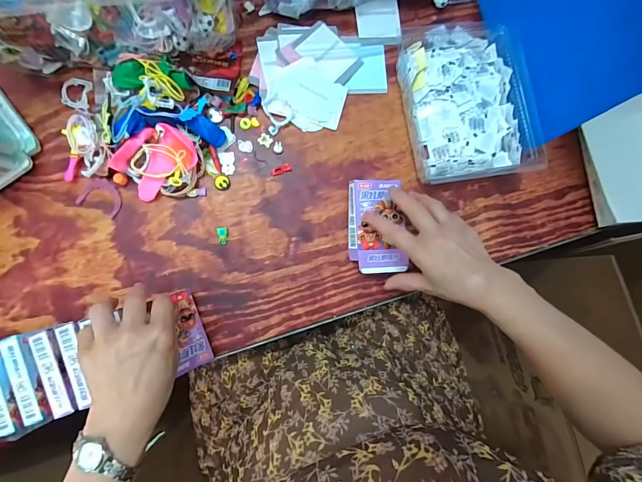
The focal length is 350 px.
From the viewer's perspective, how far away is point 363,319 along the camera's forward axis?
509mm

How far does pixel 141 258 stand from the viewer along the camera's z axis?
17.77 inches

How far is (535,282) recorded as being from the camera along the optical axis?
62.5cm

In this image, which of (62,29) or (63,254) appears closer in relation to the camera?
(62,29)

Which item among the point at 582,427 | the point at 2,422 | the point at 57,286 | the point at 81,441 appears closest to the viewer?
the point at 81,441

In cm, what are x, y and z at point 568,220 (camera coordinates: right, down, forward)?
(36.2, -2.9, 51.2)

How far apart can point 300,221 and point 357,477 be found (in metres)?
0.31

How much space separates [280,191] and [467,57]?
0.32 m

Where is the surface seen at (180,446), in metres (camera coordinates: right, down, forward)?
(-0.234, 0.340, 0.583)

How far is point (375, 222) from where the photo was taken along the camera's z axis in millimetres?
417

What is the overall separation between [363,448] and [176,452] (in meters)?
0.46

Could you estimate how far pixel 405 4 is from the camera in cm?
52.3

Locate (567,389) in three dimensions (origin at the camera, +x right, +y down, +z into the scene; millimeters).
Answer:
(227, 137, 323)

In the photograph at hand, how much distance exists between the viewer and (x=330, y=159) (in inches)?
19.05

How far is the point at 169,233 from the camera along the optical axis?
455mm

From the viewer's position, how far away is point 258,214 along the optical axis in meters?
0.47

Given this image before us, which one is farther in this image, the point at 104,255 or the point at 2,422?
the point at 104,255

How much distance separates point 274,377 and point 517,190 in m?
0.43

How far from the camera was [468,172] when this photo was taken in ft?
1.53

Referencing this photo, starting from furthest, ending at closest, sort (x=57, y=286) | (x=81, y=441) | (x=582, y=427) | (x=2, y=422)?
(x=57, y=286)
(x=2, y=422)
(x=582, y=427)
(x=81, y=441)

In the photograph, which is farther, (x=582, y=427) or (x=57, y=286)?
(x=57, y=286)

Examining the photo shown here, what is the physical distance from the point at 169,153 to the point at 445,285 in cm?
36.0
